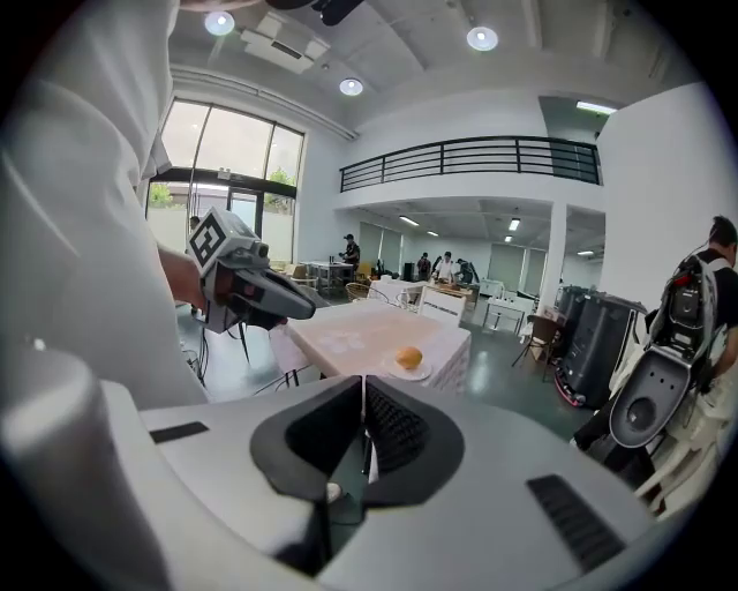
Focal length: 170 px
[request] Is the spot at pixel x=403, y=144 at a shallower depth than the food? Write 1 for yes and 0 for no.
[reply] 0
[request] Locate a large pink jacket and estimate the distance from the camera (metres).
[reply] I don't see any large pink jacket in this image.
